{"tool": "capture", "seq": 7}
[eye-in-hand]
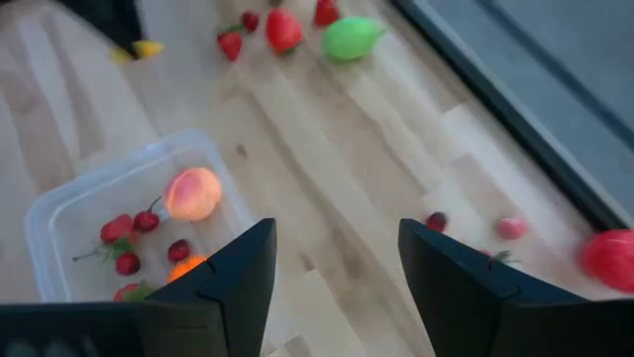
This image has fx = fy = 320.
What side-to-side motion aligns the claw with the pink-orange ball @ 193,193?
left 126 millimeters
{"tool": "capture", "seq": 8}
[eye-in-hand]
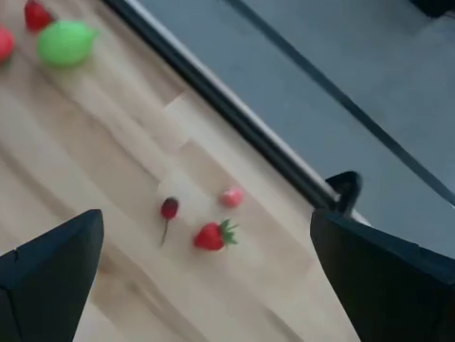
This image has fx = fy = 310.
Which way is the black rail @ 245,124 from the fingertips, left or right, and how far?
right 67 millimeters
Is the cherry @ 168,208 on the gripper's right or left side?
left
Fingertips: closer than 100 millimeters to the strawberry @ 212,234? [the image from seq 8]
no
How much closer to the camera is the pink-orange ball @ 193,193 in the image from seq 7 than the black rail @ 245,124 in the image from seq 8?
115 millimeters
